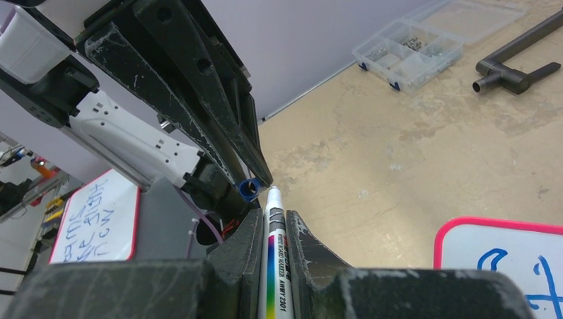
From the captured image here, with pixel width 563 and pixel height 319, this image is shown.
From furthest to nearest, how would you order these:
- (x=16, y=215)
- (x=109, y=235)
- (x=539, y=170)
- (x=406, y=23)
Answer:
1. (x=16, y=215)
2. (x=109, y=235)
3. (x=406, y=23)
4. (x=539, y=170)

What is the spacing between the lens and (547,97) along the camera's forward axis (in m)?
0.458

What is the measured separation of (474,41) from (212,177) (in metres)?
0.554

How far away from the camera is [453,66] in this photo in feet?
1.919

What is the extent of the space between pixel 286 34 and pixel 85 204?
0.766 m

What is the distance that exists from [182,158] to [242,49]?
1.106 ft

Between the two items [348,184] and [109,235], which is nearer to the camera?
[348,184]

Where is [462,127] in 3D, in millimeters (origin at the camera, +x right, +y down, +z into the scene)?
(293, -51, 495)

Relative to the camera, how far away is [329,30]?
74.1cm

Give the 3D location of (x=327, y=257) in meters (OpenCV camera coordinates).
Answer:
(0.013, 0.027, 0.086)

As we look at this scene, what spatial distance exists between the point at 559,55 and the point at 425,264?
1.346 feet

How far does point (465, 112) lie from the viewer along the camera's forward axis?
1.670 feet

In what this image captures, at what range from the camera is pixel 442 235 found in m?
0.251

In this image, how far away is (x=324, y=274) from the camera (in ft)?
0.108

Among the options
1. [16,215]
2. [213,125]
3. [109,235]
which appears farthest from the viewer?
[16,215]

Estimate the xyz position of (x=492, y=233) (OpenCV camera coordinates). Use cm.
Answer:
(16.1, 5.7, 23.1)

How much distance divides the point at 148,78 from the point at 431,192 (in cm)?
42.1

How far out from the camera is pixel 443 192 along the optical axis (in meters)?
0.444

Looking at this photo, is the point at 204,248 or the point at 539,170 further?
the point at 204,248

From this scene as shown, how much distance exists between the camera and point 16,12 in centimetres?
30.0

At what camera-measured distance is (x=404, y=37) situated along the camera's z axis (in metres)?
0.678

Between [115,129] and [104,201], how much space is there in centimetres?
50.9
